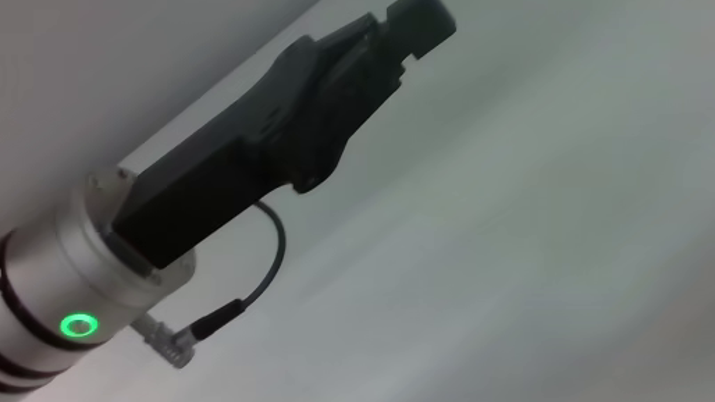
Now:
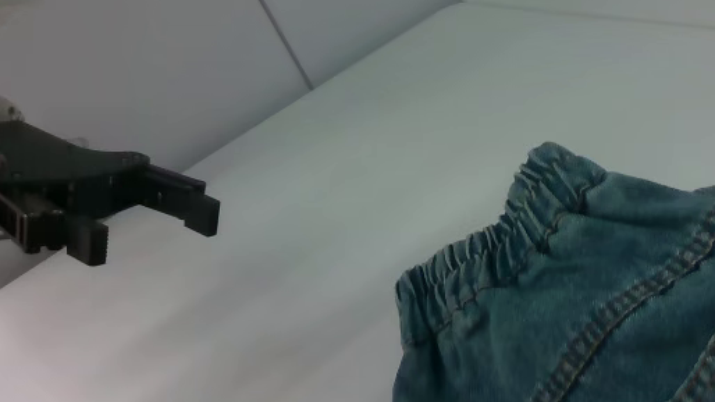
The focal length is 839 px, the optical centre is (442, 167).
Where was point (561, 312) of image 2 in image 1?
out of view
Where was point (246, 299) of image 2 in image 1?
[285, 394]
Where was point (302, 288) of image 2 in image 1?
[359, 397]
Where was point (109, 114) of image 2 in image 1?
[75, 44]
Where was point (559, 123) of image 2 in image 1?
out of view
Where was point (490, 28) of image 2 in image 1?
out of view
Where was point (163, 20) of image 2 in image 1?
out of view
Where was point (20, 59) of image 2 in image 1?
out of view
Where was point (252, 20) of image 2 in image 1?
out of view
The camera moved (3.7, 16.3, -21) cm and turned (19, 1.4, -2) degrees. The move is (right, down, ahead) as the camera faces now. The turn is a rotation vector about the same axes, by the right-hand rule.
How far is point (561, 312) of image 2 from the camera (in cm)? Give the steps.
Match in image 1: out of view, so can't triangulate
Estimated depth ~ 41.3 cm
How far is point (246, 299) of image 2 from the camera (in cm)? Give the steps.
Match in image 1: (285, 394)
Lens distortion: small
Without the rotation = (285, 394) rotated by (-19, -1.4, 2) degrees = (221, 731)
Shift in y = 731 - 299 = 432 px
Pixels from centre = 731 - 167 = 564 px
Depth = (focal length * move down - pixels from centre * move ahead) / shift = (839 * 16.3 - 564 * (-21)) / 432 = (13675.7 - (-11844)) / 432 = 25519.7 / 432 = 59.1 cm
